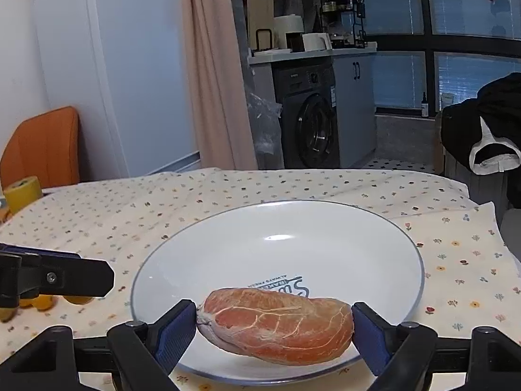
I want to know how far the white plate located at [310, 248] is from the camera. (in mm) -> Looks like 304 mm.
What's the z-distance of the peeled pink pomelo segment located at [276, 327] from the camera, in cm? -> It's roughly 12.6 cm from the lens.
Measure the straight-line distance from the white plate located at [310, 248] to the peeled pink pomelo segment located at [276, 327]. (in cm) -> It's about 18.1 cm.
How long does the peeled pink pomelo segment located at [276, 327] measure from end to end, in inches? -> About 2.4 in, I think.
